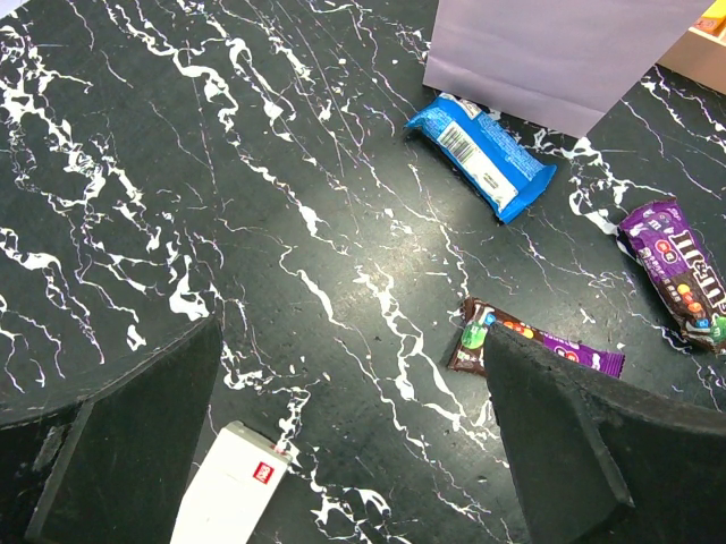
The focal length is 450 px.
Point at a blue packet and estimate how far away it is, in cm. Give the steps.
Pixel: (511, 178)
Edges: (434, 101), (534, 199)
Apparent span = sqrt((534 - 434)^2 + (199 - 101)^2) = 140 px
Physical span ≈ 11.5 cm
Distance from the camera = focal length * physical span / apparent span = 450 * 11.5 / 140 = 37.0 cm
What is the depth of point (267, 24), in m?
0.421
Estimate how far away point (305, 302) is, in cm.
37.1
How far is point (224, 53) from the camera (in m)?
0.416
